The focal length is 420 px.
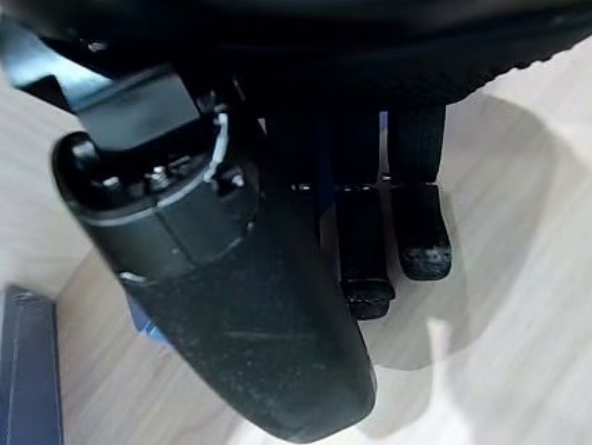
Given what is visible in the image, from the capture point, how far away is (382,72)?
63 millimetres

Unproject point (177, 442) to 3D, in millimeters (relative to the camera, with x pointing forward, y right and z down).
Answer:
(175, -49, 90)

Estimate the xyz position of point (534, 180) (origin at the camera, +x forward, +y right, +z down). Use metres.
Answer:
(0.122, 0.071, -0.013)

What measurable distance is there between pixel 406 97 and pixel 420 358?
3.09 inches

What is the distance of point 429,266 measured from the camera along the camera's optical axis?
0.122 m

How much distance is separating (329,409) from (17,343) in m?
0.281

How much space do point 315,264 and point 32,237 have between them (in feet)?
1.036

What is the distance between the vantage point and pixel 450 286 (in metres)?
0.126

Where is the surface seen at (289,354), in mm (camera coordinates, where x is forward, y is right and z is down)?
(66, -1, 21)

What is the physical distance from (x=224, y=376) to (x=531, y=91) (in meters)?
0.130

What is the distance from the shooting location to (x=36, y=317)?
310 millimetres

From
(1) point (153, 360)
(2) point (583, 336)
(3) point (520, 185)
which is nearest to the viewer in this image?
(2) point (583, 336)

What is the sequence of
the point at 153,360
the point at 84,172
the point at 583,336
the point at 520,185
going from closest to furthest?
the point at 84,172 < the point at 583,336 < the point at 520,185 < the point at 153,360

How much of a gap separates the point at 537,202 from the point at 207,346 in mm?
102

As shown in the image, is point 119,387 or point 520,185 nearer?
point 520,185

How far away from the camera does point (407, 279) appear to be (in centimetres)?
13.8

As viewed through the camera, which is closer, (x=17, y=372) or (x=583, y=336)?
(x=583, y=336)

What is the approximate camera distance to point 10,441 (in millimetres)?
218

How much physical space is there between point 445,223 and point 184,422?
13.5 cm

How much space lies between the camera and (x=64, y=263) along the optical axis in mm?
334

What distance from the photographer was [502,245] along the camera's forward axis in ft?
0.395

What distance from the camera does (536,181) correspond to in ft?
0.398

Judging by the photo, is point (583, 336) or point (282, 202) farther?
point (583, 336)
